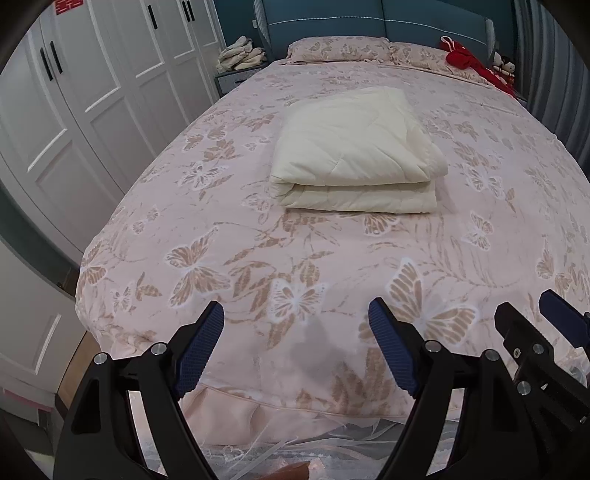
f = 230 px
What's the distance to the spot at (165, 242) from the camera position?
around 34.3 centimetres
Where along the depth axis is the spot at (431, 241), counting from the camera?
around 27.5 centimetres
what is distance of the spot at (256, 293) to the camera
around 27.0 centimetres
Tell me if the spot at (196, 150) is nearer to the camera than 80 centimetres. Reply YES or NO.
YES
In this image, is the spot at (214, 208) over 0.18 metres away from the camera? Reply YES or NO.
YES
